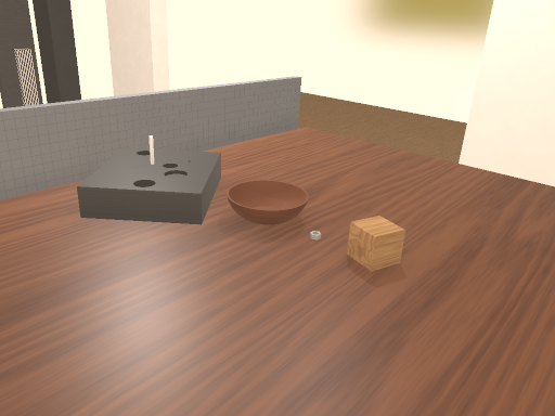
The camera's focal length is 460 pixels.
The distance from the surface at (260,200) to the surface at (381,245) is 23cm.
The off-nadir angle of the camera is 67°.
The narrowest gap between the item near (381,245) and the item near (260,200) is 9cm.
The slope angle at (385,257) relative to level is 90°.
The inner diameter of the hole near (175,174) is 3cm.
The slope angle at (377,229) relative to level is 0°.
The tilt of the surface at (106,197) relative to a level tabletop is 90°.
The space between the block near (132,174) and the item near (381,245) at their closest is 20cm.
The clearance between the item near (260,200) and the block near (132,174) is 3cm.
